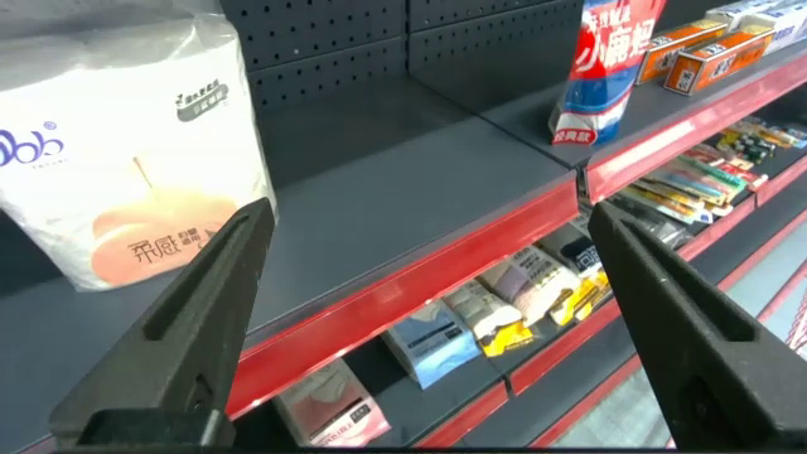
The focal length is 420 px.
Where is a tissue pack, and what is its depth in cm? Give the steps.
Location: (430, 341)
Opposite edges: (401, 362), (463, 323)
Size in the image = sqrt((463 - 401)^2 + (362 - 323)^2) = 73 px
Physical size ≈ 12.6 cm
Distance = focal length * physical size / size in the image = 420 * 12.6 / 73 = 72.5 cm
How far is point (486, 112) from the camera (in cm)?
50.6
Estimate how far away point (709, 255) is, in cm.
134.0
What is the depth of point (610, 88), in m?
0.401
